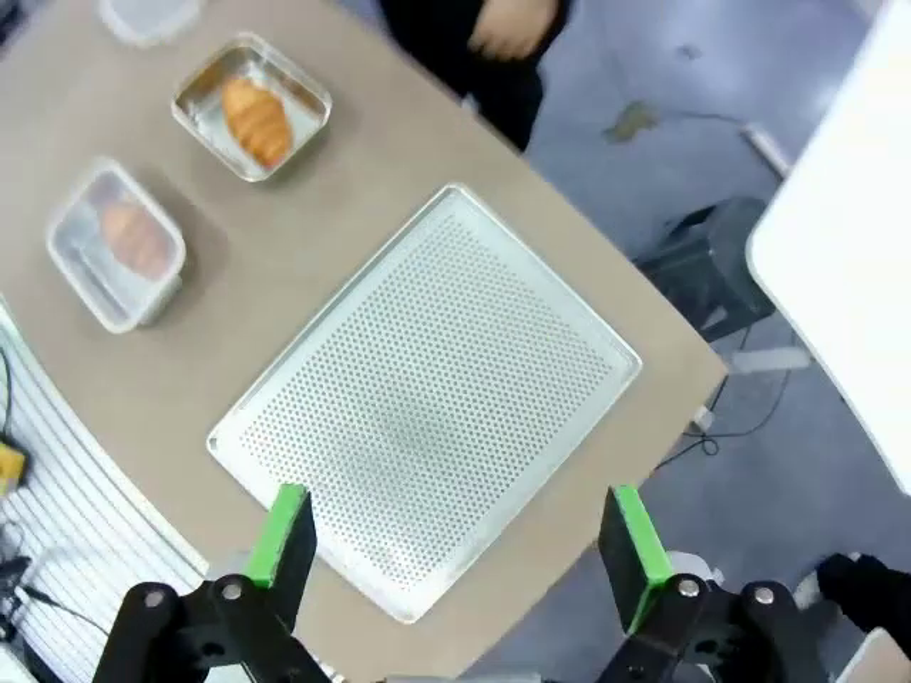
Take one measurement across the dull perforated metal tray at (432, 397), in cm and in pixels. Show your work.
True size: about 30.6 cm
Edge pixels: (324, 309), (528, 500)
Size in pixels = sqrt((528 - 324)^2 + (500 - 309)^2) = 279 px
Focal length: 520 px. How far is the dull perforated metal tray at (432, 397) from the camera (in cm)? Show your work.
Depth = focal length * true size / size in pixels = 520 * 30.6 / 279 = 57.0 cm
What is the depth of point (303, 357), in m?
0.543
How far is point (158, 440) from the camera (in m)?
0.522
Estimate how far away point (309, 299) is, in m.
0.549
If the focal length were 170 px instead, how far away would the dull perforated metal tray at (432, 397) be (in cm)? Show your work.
Depth = focal length * true size / size in pixels = 170 * 30.6 / 279 = 18.6 cm
